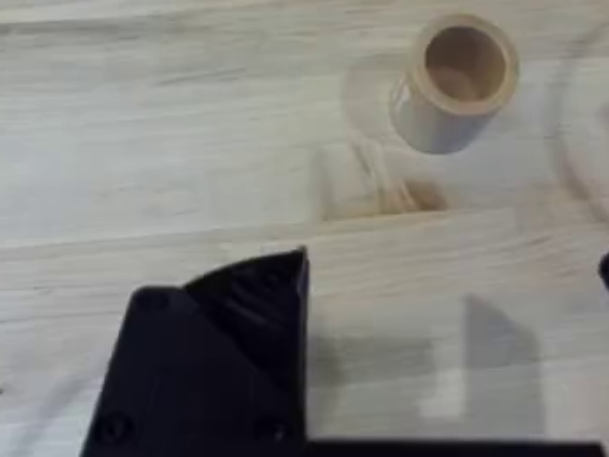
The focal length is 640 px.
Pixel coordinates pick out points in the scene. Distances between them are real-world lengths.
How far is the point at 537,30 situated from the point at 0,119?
0.330 metres

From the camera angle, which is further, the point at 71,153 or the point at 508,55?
the point at 71,153

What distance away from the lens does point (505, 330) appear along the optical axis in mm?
361

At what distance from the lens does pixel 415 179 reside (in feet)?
1.242

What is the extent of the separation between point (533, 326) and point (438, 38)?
0.552ft

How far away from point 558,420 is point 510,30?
0.236 metres

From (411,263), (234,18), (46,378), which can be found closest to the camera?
(46,378)

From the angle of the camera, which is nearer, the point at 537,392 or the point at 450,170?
the point at 537,392

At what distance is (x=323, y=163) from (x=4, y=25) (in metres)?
0.206

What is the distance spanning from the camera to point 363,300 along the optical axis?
0.360 m

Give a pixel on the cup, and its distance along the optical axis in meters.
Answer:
[459,73], 0.367 meters

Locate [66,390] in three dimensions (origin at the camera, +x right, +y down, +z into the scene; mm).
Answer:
(-123, 84, 337)

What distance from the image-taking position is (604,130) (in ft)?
1.293

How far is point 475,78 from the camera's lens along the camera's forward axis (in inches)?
14.20

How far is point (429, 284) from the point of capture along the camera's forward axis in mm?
364

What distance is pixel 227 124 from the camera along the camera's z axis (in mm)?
378

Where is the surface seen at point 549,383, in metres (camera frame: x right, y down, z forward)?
(0.136, 0.086, 0.356)

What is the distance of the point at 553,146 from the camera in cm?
38.9
